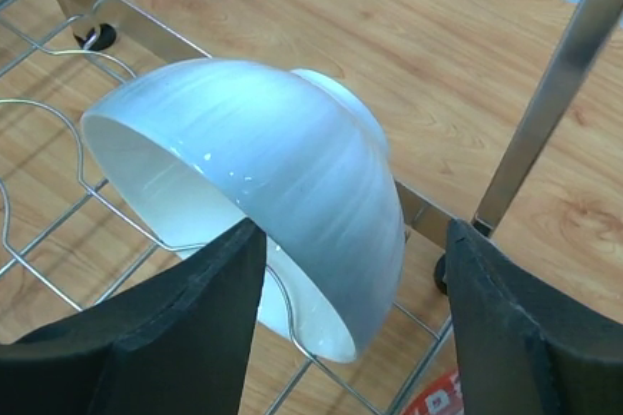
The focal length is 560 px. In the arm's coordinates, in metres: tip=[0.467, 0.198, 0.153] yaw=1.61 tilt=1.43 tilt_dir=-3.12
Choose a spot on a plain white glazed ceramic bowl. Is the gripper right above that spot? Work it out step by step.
Plain white glazed ceramic bowl: pixel (205, 142)
Where the gripper would land: (354, 233)
Gap right in the picture ≈ -0.039 m
Gap up in the picture ≈ 0.016 m
Picture right, in the arm's axes = (cos(yaw), sin(yaw)) = (cos(1.61), sin(1.61)) = (-0.039, 0.999)
Picture up, in the arm's axes = (-sin(yaw), cos(yaw)) = (-0.999, -0.039)
Move = gap right * picture right + gap up * picture up = -0.039 * (-0.039, 0.999) + 0.016 * (-0.999, -0.039) = (-0.014, -0.040) m
New position = tip + move = (0.467, 0.198) + (-0.014, -0.040) = (0.453, 0.158) m
Length of the move = sqrt((-0.014)^2 + (-0.040)^2) = 0.042 m
Lined up (within 0.02 m)? 0.042 >= 0.02, so no
